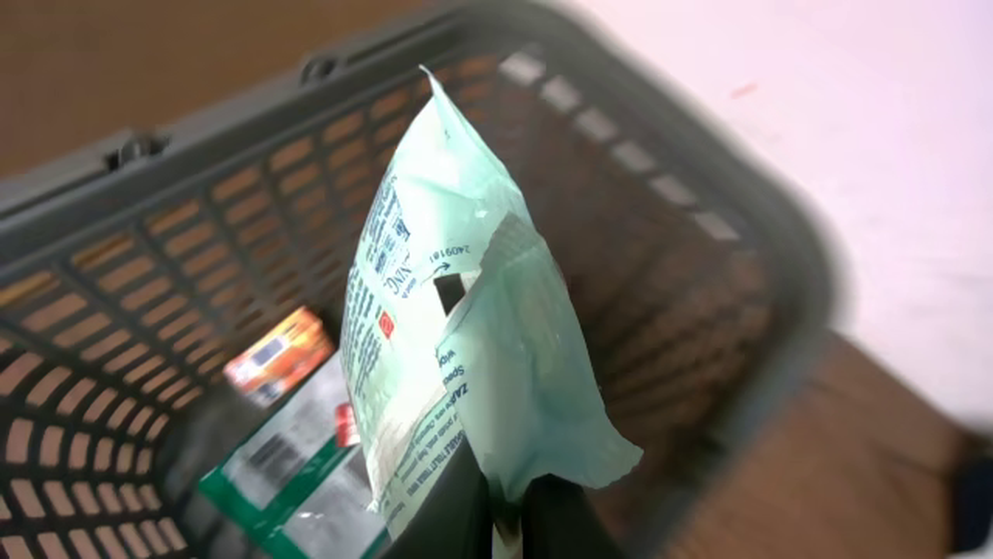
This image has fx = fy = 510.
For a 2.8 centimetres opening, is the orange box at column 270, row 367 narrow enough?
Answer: No.
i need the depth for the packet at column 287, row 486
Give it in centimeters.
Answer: 39.8 centimetres.
